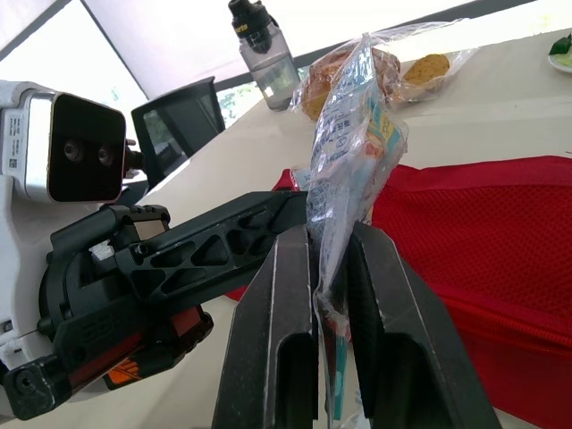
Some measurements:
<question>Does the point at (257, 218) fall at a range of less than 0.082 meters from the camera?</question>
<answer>No.</answer>
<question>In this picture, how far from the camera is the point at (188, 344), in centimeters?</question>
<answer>I'd estimate 12.9 centimeters.</answer>
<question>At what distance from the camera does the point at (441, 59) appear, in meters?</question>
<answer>0.444 meters or so.</answer>
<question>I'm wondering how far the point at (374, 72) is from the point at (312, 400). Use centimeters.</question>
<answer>Close to 9.3 centimeters.</answer>
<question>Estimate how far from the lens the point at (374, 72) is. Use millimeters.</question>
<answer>Its depth is about 108 millimeters.</answer>
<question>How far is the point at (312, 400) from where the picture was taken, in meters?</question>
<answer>I'd estimate 0.062 meters.</answer>
